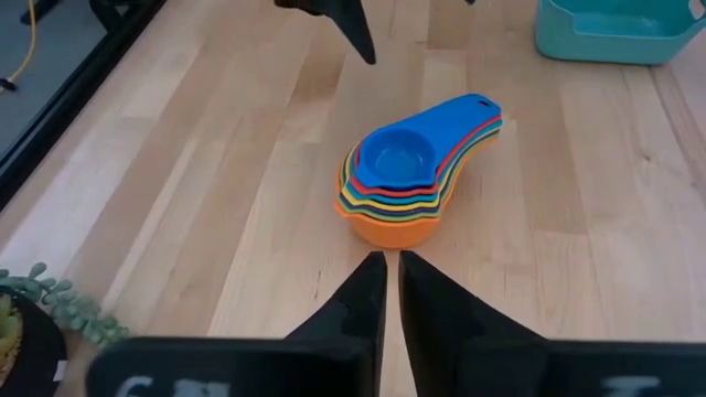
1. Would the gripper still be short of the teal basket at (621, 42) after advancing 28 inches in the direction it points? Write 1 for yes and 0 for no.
0
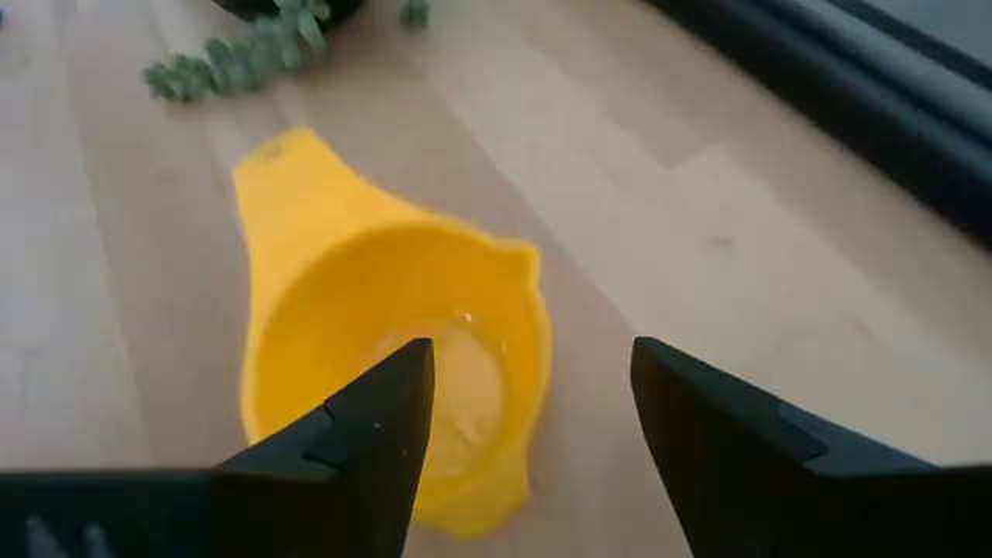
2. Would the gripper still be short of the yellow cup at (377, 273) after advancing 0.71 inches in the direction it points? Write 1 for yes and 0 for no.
1
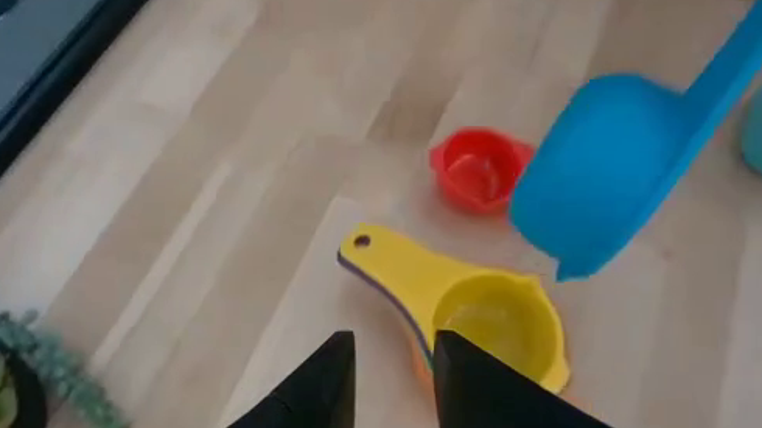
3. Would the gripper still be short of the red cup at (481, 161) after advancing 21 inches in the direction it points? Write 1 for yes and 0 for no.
0
